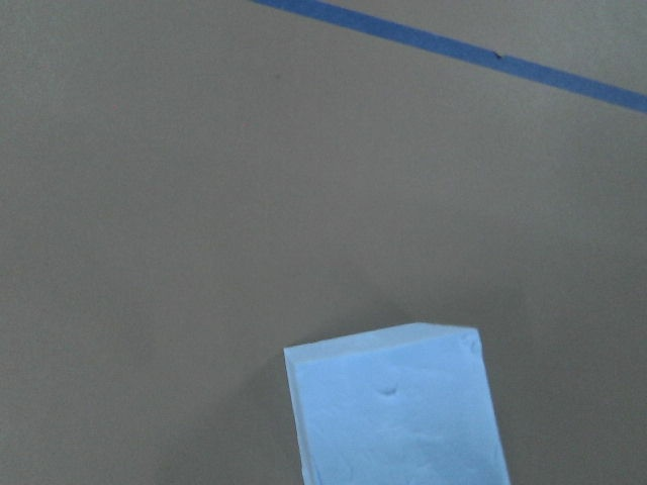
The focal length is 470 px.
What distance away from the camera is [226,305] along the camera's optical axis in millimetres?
202

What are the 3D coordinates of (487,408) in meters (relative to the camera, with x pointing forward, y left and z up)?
(0.152, -0.053, -0.053)

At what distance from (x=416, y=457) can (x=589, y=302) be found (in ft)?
0.43

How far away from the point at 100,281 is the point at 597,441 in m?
0.23

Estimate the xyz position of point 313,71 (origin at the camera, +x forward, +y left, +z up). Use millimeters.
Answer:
(220, 5, 81)

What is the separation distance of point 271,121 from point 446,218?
93mm

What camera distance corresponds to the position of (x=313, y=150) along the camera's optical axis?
21.6 cm

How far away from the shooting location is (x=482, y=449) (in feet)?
0.49

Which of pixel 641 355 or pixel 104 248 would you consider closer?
pixel 104 248

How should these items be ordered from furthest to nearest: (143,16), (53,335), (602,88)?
1. (602,88)
2. (143,16)
3. (53,335)

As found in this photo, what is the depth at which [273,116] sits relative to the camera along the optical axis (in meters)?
0.21

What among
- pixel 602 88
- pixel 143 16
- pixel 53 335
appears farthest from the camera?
pixel 602 88

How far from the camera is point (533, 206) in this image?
22.7 centimetres

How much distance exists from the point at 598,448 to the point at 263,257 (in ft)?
0.59

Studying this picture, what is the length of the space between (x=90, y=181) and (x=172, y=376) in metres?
0.09

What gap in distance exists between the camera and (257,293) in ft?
0.67

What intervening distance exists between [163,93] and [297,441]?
0.16 metres

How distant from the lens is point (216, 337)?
20.0cm

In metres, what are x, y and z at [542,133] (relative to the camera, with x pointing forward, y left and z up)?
(0.232, -0.108, 0.055)

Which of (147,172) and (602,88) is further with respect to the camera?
(602,88)

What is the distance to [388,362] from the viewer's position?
5.87 inches

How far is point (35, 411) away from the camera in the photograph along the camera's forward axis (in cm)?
18.8

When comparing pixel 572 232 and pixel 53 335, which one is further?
pixel 572 232
